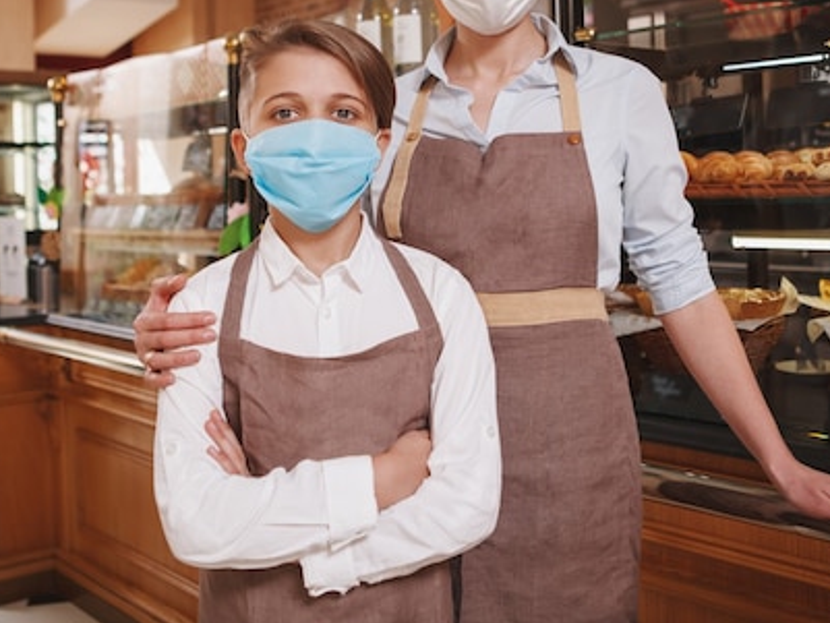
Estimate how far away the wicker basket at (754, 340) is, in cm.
194.8
